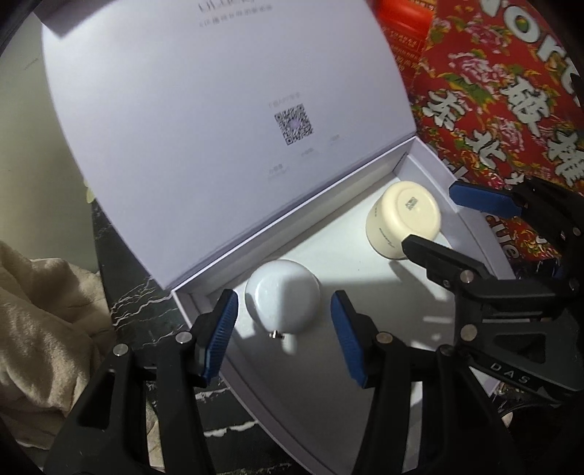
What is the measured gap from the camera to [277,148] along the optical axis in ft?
0.37

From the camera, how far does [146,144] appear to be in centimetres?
8.7

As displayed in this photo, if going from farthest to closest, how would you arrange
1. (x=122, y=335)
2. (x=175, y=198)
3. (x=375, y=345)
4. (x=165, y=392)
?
(x=122, y=335), (x=175, y=198), (x=375, y=345), (x=165, y=392)

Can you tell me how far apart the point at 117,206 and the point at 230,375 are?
0.397 ft

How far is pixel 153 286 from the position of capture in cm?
17.3

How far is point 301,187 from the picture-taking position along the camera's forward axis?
128mm

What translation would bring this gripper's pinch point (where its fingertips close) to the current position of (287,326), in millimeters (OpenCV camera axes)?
(1, 22, 0)

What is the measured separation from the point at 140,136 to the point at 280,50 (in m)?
0.09

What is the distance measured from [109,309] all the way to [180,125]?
192 millimetres

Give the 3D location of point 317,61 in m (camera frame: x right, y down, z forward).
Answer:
(0.019, -0.101, 0.103)

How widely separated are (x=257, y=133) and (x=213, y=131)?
0.074ft

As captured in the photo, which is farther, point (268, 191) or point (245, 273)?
point (245, 273)

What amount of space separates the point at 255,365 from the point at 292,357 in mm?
30

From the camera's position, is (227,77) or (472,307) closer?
(472,307)

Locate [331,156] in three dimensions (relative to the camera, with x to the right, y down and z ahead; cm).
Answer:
(2.8, -4.7, 12.8)

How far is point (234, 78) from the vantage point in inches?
3.61

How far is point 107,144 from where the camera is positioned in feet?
0.25

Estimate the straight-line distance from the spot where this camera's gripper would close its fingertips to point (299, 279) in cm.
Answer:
1.3

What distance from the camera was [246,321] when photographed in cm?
16.4

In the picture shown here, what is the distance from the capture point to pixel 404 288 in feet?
0.55

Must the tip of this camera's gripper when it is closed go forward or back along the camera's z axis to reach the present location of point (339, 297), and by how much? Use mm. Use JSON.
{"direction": "back", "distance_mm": 25}

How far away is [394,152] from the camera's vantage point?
0.510 feet

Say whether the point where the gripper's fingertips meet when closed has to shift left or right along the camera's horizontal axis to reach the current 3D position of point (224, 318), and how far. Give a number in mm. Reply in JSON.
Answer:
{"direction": "left", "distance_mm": 26}

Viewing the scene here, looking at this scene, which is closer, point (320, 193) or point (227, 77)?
point (227, 77)

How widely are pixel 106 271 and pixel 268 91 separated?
0.22 metres

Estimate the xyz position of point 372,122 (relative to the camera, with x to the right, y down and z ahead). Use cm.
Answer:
(5.9, -7.6, 13.1)

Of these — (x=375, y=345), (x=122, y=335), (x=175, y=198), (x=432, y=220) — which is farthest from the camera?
(x=122, y=335)
